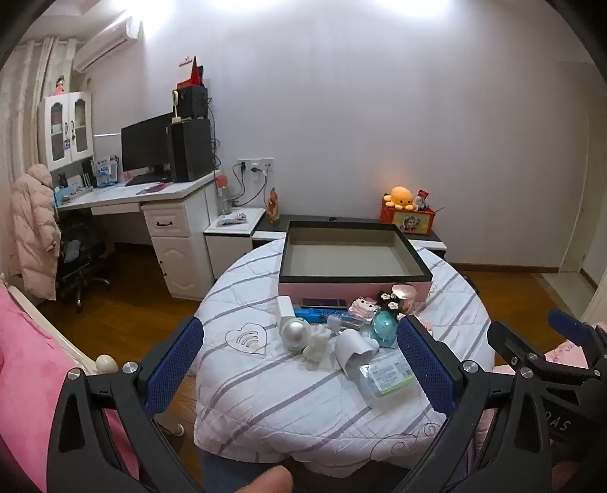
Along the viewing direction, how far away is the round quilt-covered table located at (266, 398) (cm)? 25 centimeters
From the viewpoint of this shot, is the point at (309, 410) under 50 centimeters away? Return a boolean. true
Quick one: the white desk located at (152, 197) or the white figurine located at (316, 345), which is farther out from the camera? the white desk
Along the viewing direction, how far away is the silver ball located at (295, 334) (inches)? 12 inches
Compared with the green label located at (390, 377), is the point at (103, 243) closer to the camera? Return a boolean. false
